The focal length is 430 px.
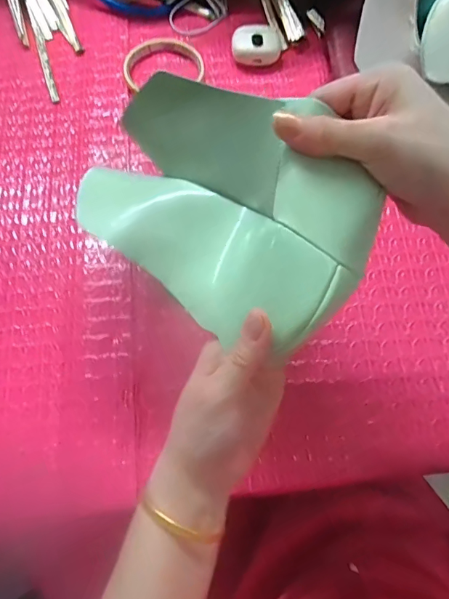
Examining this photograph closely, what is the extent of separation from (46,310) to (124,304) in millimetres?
67

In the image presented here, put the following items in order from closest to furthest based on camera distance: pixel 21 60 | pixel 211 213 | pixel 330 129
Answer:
pixel 330 129
pixel 211 213
pixel 21 60

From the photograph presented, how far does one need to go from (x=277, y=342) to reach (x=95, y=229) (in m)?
0.133

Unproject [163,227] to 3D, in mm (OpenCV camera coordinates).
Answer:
(-37, -43, 258)

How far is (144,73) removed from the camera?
47.6cm

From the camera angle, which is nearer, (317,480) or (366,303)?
(317,480)

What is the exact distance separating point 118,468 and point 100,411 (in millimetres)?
45

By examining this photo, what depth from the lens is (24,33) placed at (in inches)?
18.87

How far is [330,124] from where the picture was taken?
206 millimetres

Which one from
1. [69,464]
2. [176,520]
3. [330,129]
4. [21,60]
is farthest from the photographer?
[21,60]

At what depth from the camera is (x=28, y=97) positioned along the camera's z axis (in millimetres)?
457

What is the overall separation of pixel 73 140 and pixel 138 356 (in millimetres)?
239

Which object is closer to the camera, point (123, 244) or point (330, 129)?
point (330, 129)

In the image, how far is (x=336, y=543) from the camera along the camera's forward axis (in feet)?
1.399

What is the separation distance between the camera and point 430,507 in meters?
0.462

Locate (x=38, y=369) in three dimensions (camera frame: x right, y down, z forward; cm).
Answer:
(-15.1, 5.7, 34.7)

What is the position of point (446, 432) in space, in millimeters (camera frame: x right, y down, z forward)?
(174, 104, 334)

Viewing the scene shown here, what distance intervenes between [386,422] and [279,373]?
0.433 feet

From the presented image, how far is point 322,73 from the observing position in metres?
0.472

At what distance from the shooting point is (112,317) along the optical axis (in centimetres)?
36.3

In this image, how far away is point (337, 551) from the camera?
0.419m

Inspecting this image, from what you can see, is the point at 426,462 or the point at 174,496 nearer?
the point at 174,496

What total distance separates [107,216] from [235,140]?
0.091m
